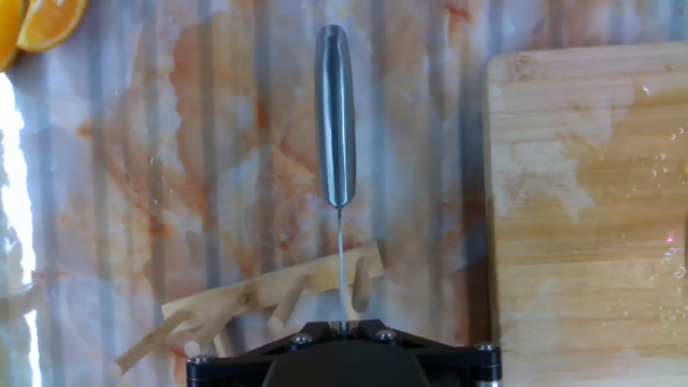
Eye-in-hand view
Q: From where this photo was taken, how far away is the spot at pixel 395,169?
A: approx. 0.342 m
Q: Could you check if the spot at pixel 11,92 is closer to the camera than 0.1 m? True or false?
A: false
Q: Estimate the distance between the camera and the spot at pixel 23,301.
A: approx. 0.363 m
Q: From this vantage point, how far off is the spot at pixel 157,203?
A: approx. 0.352 m
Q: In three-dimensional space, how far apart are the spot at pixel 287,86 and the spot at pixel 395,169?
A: approx. 0.095 m
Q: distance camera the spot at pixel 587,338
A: approx. 0.327 m
